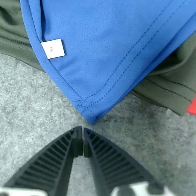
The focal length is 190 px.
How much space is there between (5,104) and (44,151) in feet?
0.312

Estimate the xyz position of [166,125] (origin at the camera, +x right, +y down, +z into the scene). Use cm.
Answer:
(5.7, 2.3, 16.2)

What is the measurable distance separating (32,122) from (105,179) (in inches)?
4.28

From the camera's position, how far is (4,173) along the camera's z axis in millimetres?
166

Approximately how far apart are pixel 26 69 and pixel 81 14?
0.261 feet

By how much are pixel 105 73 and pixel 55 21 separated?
5.1cm

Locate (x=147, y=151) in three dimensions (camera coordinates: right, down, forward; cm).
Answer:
(4.0, 4.4, 15.9)

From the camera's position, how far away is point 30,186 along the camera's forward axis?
8.0 centimetres

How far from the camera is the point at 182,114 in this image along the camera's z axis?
14.8 cm

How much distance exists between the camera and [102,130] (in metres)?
0.163

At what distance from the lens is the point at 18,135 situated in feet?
0.562

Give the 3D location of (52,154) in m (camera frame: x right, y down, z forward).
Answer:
(-0.024, 0.030, 0.102)

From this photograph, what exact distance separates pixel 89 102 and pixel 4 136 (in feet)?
0.288

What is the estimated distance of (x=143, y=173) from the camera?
3.48 inches

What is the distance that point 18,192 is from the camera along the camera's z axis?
0.233 feet

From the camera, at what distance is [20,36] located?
18.0cm

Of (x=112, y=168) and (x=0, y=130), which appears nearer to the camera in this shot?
(x=112, y=168)

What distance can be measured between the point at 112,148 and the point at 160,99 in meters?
0.066

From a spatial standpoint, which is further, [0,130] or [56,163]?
[0,130]

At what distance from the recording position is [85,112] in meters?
0.150
